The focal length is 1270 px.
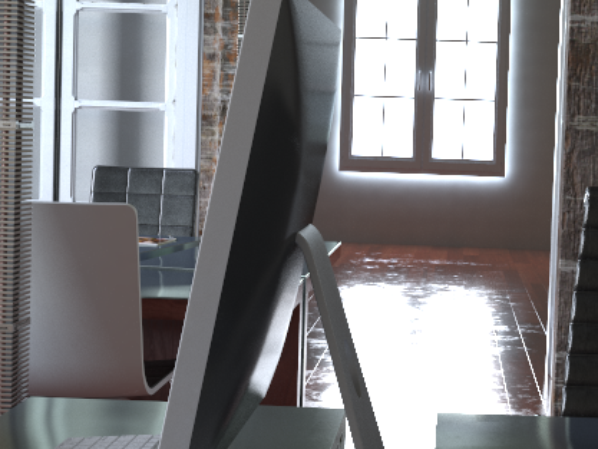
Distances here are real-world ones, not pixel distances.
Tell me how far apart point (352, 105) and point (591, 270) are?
33.0 feet

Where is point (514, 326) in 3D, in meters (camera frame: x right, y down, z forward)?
(1.23, 0.58, 7.20)

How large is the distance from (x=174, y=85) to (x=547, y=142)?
22.6 feet

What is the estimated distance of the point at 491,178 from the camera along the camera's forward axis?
12.0m

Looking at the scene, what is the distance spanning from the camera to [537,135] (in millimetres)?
11945

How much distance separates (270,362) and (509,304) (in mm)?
7004

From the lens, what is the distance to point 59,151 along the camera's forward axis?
18.9 ft

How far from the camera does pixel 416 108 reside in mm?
11953

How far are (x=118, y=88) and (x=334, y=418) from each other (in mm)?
4607

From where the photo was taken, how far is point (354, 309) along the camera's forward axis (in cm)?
776

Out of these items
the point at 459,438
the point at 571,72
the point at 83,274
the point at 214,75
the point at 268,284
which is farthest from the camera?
the point at 214,75

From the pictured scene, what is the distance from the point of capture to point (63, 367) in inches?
119

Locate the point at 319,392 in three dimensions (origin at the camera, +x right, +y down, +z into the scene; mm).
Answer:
(87, 699, 5325)

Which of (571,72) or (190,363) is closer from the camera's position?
(190,363)

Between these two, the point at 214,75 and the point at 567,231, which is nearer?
the point at 567,231

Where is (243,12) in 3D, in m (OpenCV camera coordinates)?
(-0.24, -0.93, 5.64)

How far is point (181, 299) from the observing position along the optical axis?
10.8 ft

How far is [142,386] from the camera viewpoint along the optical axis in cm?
305

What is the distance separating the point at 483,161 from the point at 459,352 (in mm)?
5795

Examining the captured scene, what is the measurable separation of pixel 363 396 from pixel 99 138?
501 cm

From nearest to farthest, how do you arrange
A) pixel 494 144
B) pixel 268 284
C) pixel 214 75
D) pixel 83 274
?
pixel 268 284 → pixel 83 274 → pixel 214 75 → pixel 494 144

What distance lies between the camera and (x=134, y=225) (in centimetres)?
291
